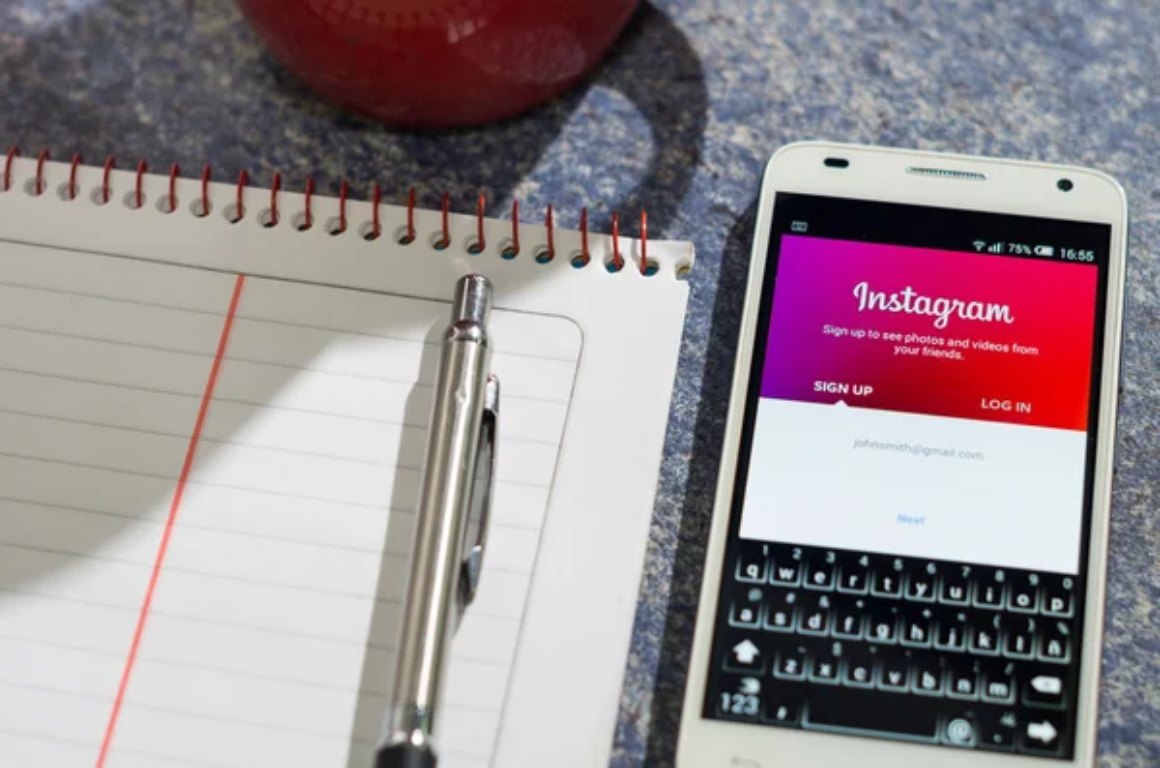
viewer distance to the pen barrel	336 millimeters
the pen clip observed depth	348 millimeters
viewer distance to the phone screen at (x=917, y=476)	346 millimeters
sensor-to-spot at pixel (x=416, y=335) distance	363 millimeters
